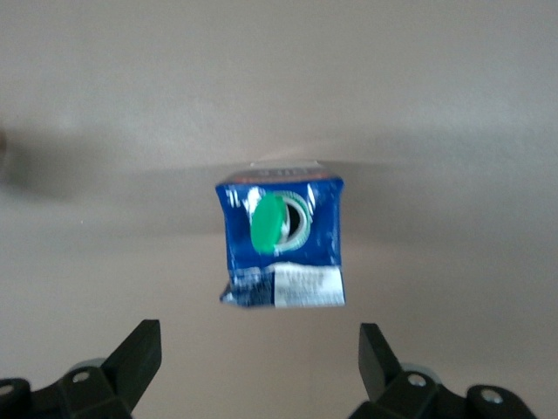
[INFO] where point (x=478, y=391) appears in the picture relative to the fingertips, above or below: below
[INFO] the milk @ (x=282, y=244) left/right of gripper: right
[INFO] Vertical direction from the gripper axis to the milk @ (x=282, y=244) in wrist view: up
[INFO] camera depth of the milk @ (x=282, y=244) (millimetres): 185
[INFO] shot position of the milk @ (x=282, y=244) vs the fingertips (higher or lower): higher
